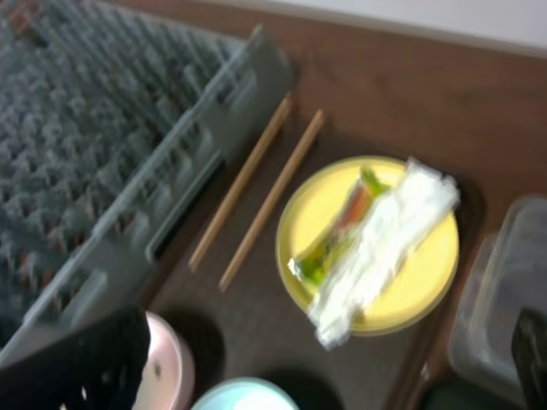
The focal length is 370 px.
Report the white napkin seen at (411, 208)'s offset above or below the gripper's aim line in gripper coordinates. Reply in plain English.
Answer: In the gripper's own frame, the vertical correction needed to align with the white napkin seen at (411, 208) is 8.7 cm down.
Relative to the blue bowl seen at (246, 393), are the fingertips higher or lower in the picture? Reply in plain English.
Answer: In the picture, the fingertips appear higher than the blue bowl seen at (246, 393).
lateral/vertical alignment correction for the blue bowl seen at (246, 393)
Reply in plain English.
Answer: You'd go 7.1 cm to the left and 21.7 cm down.
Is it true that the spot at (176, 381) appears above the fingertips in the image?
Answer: No.
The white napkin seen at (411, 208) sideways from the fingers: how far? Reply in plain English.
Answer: Looks like 8.4 cm to the right.
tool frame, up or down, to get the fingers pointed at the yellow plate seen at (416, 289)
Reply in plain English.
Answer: In the gripper frame, the vertical direction toward the yellow plate seen at (416, 289) is down.
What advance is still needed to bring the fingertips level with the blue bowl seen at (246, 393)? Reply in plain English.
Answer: Approximately 15.4 cm.
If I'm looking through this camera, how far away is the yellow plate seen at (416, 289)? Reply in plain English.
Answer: Looks like 35.9 cm.
